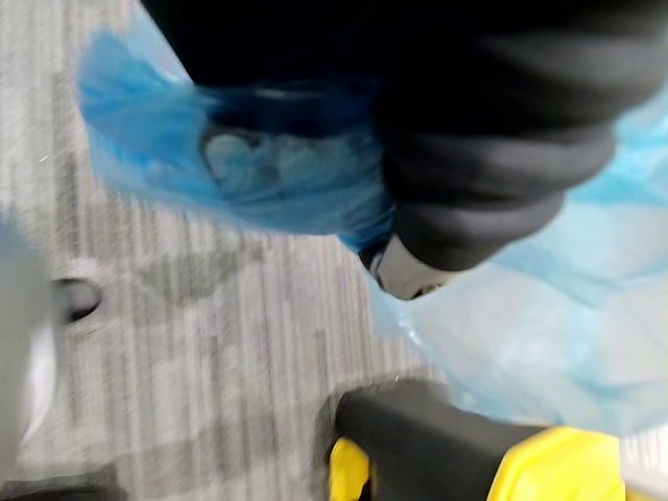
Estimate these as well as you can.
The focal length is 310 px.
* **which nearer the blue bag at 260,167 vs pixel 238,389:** The blue bag at 260,167
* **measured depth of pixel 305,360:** 65.9 centimetres
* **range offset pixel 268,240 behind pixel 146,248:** 10.0 centimetres
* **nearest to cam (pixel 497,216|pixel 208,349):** Pixel 497,216
